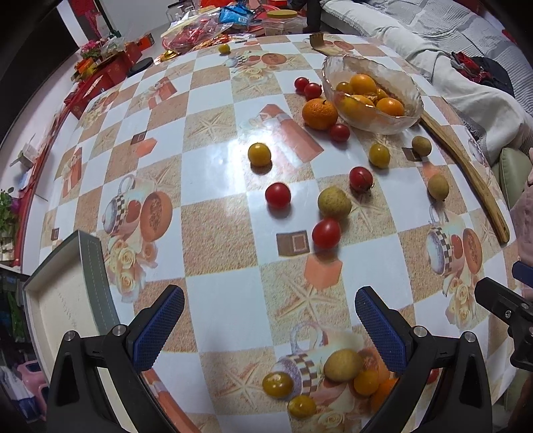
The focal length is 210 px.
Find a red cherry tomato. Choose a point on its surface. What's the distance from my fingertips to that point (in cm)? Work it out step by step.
Where the fingertips would meet: at (268, 281), depth ≈ 13.1 cm
Red cherry tomato: at (326, 232), depth ≈ 14.7 cm
Forward = object depth - fingertip depth = 14.7 - 13.1 = 1.6 cm
Right of the fingertips ≈ 4.3 cm
Down from the fingertips ≈ -3.1 cm
Total distance = sqrt(forward^2 + right^2 + down^2) = sqrt(1.6^2 + 4.3^2 + (-3.1)^2) = 5.5 cm
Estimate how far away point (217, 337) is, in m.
0.146
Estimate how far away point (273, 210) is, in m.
0.175
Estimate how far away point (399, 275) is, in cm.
14.9
